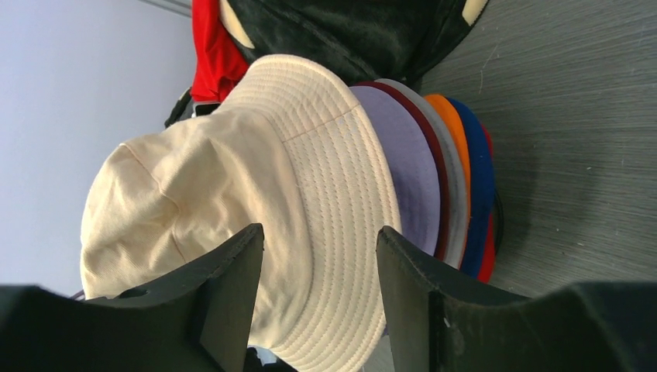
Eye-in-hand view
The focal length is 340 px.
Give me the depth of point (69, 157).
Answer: 29.4 in or so.
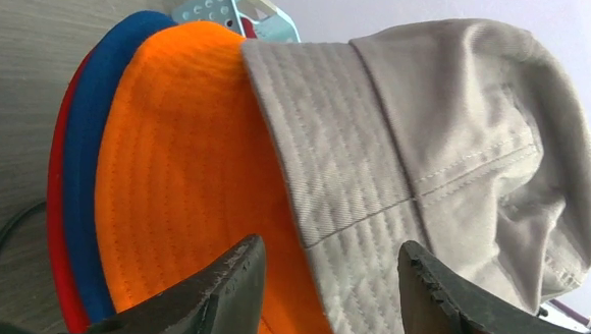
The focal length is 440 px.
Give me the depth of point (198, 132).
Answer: 7.6 in or so.
